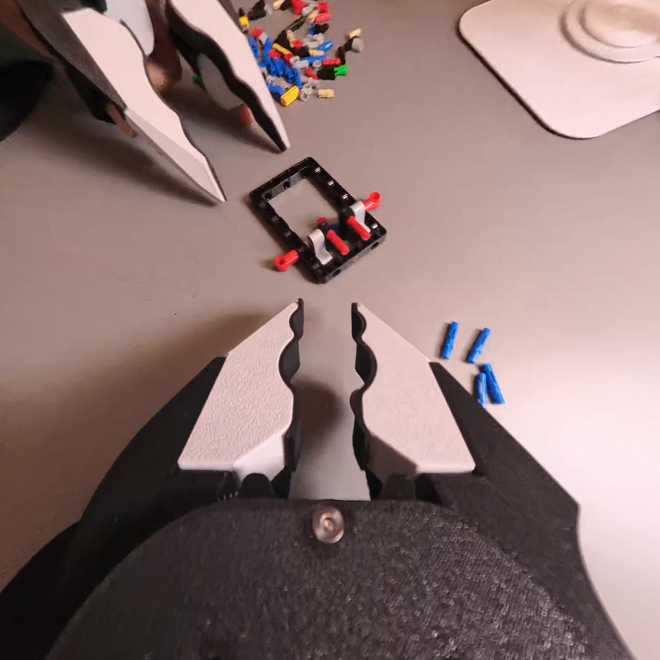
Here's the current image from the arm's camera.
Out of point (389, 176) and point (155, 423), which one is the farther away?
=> point (389, 176)
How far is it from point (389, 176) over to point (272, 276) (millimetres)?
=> 117
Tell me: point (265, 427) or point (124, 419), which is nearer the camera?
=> point (265, 427)
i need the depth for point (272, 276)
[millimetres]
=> 189
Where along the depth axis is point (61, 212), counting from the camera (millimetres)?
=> 207
